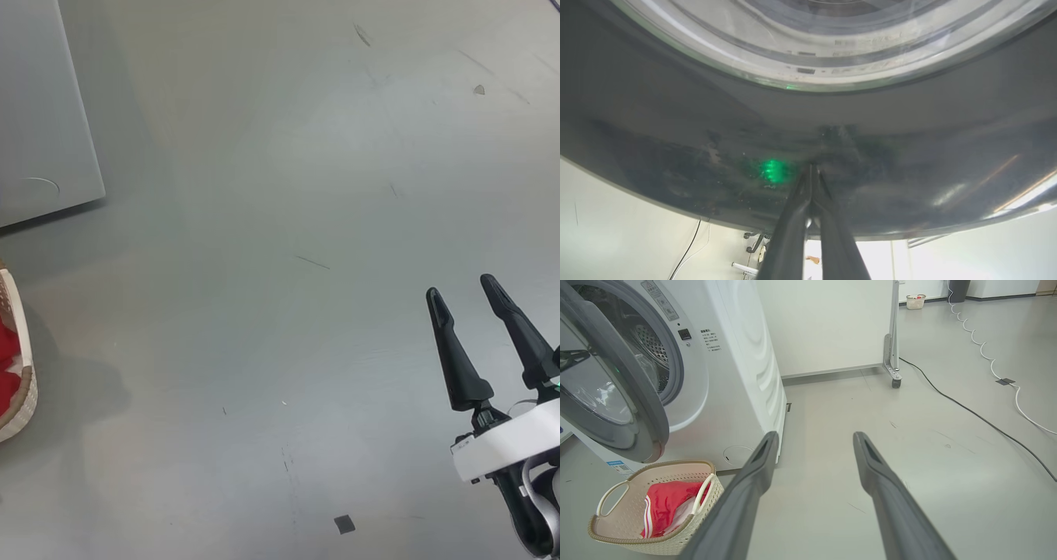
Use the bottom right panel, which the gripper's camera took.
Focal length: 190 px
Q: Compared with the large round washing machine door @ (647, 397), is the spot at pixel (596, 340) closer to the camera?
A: Yes.
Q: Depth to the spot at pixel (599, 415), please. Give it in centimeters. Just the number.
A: 46.0
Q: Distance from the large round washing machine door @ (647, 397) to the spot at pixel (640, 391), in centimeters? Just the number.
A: 1.3
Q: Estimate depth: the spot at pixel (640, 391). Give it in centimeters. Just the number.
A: 30.6
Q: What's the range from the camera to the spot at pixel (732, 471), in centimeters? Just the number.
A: 69.1
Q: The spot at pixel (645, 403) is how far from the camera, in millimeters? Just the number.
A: 318
